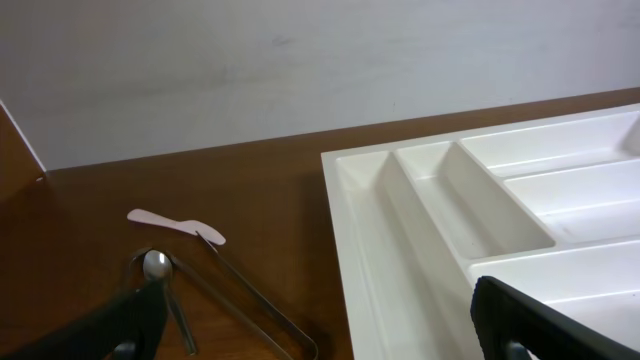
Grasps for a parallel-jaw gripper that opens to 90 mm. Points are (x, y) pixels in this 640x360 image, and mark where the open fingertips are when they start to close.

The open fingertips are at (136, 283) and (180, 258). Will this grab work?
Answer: Yes

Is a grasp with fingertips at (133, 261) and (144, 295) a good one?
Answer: No

